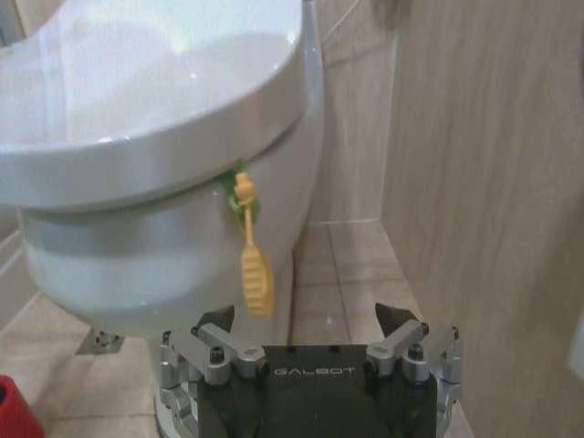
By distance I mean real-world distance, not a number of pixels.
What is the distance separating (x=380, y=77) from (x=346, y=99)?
0.105m

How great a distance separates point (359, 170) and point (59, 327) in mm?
897

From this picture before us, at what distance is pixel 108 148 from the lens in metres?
0.209

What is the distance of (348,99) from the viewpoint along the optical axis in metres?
0.854

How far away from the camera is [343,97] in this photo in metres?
0.852

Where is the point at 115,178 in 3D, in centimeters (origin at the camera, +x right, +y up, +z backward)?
(-13.6, 2.6, -21.7)

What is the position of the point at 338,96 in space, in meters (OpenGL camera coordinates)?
(0.119, 0.282, -0.852)

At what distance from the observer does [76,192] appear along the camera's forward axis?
216mm

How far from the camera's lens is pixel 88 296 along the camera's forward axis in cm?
26.0

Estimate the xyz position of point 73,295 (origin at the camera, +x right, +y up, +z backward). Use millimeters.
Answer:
(-202, -47, -260)

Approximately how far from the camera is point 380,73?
82.8 centimetres

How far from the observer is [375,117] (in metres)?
0.869

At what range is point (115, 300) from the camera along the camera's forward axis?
0.867 feet

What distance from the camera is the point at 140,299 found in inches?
10.43
